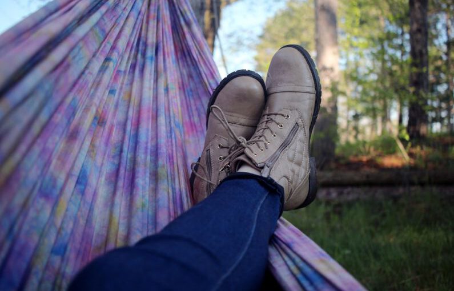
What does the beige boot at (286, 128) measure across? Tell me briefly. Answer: 8.2cm, roughly.
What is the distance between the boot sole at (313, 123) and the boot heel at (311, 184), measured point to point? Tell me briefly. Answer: Close to 10.3cm.
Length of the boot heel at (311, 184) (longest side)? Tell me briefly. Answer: Around 7.2cm, longest side.
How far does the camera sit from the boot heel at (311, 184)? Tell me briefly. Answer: Somewhere near 81.8cm.
